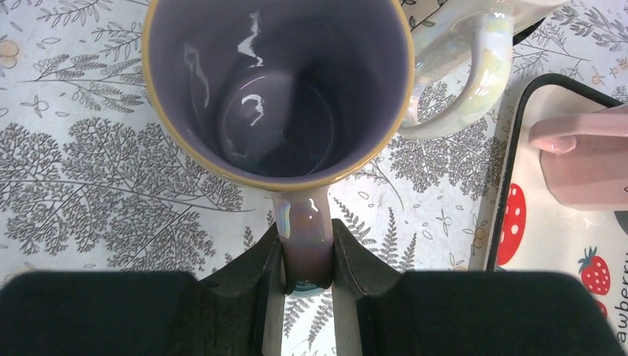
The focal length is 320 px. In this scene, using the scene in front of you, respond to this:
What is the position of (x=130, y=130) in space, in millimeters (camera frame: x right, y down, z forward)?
(-114, -32, 195)

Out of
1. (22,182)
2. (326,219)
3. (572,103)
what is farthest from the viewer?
(572,103)

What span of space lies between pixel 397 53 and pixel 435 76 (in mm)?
109

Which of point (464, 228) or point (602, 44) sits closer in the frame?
point (464, 228)

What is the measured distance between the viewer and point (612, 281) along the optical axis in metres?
0.28

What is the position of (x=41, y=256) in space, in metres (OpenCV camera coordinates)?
(-0.156, 0.043, 0.179)

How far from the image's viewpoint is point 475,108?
0.471ft

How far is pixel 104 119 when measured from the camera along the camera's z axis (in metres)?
0.19

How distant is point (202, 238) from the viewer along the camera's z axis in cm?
20.1

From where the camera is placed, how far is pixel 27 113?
0.599 ft

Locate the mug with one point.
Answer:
(278, 97)

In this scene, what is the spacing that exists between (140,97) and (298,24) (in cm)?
12.3

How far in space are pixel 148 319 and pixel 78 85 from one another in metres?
0.21

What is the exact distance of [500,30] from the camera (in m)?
0.13

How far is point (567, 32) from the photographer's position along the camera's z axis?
0.962 ft

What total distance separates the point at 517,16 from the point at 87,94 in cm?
23.2

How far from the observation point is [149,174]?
0.20m

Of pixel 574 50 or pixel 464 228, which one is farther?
pixel 574 50
